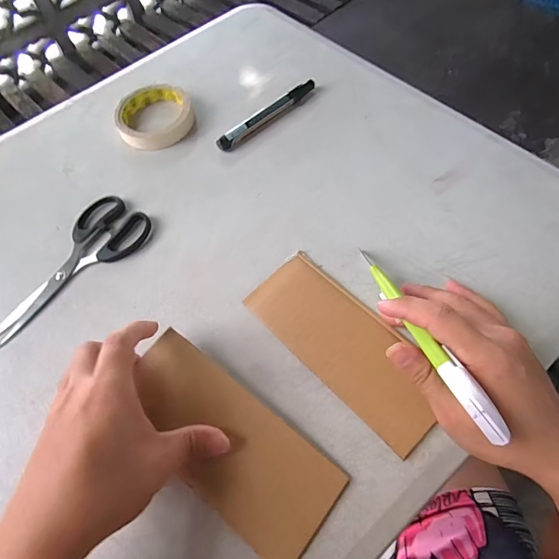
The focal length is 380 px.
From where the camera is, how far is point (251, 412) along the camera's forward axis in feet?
0.947

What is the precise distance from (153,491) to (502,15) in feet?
7.394

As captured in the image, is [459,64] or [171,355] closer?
[171,355]

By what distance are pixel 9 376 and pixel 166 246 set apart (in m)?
0.178

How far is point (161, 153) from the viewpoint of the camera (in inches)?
17.72

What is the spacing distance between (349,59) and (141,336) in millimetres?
430

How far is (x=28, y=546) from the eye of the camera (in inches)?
7.22

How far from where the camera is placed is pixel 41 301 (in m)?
0.367

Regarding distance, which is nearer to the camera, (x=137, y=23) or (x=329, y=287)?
(x=329, y=287)

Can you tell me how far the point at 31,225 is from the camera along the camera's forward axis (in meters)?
0.413

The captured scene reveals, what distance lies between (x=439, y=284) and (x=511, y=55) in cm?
192.4

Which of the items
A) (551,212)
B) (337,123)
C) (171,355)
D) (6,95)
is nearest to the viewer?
(171,355)

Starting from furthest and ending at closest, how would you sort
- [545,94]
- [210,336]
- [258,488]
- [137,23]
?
[137,23] → [545,94] → [210,336] → [258,488]

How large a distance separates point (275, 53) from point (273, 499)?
516 millimetres

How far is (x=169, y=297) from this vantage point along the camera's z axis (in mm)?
361

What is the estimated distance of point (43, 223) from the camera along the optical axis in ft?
1.357

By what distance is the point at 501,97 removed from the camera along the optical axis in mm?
1764

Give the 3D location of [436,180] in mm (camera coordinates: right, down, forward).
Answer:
(161, -102, 392)

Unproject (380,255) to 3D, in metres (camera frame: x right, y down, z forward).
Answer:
(0.095, -0.022, 0.358)

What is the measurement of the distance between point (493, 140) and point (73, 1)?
2.371 meters

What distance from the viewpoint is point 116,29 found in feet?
7.158

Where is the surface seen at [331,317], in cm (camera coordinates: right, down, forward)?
(4.4, 3.2, 32.8)

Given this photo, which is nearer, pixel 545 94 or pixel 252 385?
pixel 252 385
